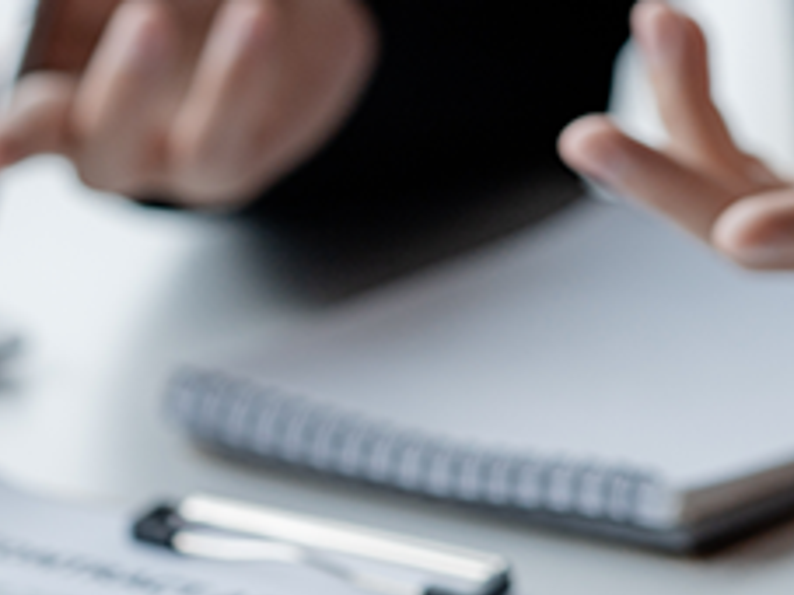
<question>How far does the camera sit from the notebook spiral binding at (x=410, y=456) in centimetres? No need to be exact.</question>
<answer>82</answer>
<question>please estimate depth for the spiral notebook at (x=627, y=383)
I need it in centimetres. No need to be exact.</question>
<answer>85</answer>
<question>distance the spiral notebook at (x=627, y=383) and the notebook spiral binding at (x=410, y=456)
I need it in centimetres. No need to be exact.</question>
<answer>7</answer>
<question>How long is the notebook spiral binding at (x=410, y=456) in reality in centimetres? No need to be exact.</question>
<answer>13</answer>
